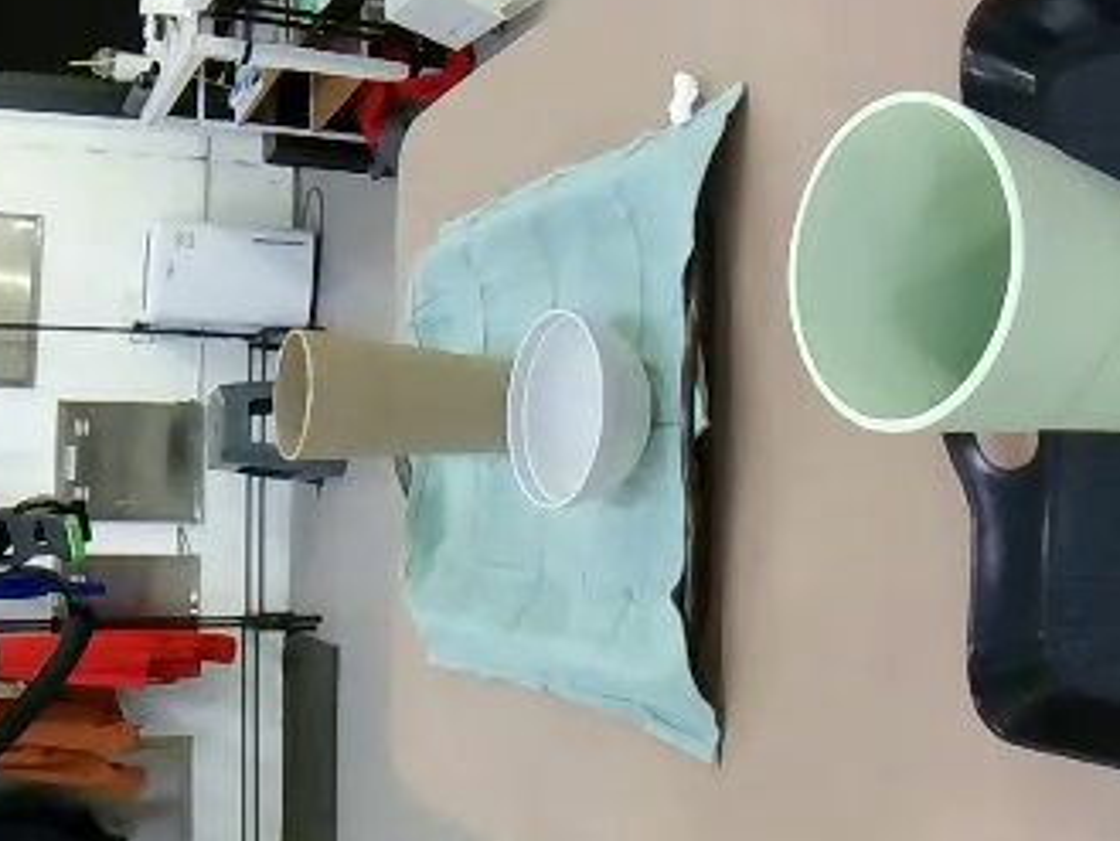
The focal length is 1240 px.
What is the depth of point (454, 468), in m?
0.941
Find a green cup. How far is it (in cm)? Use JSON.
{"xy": [948, 314], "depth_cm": 33.8}
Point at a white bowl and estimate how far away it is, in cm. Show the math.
Location: (577, 400)
Edge pixels: (578, 314), (578, 502)
Size in the image = 502 - 314 = 188 px
Actual size: about 10.4 cm
Distance = focal length * actual size / size in the image = 1240 * 10.4 / 188 = 68.6 cm
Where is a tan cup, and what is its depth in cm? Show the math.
Location: (352, 393)
Edge pixels: (391, 345), (391, 454)
Size in the image = 454 - 345 = 109 px
Actual size: about 7.4 cm
Distance = focal length * actual size / size in the image = 1240 * 7.4 / 109 = 84.2 cm
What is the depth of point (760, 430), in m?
0.601
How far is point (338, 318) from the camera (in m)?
3.892
